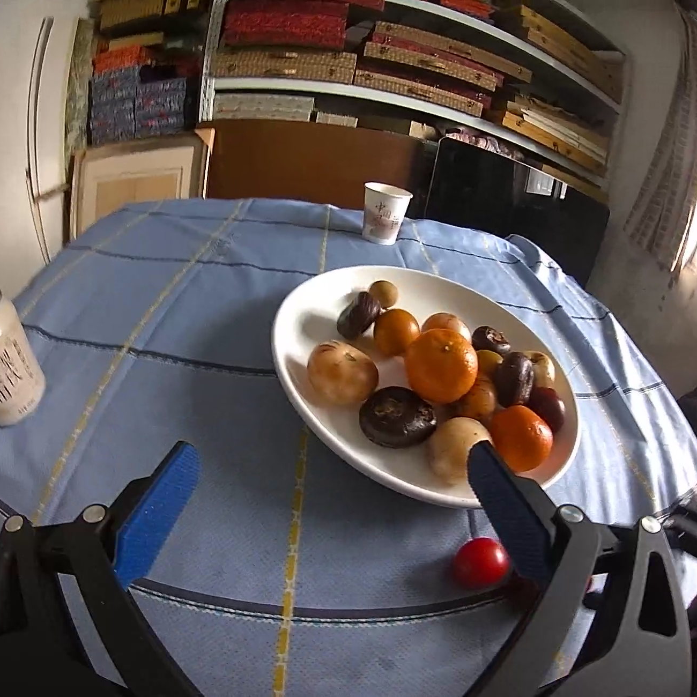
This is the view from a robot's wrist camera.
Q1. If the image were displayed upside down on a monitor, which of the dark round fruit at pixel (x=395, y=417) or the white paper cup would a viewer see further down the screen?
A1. the white paper cup

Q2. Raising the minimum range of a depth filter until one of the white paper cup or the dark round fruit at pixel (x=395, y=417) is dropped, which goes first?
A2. the dark round fruit

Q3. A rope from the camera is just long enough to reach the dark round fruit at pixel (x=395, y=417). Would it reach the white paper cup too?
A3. no

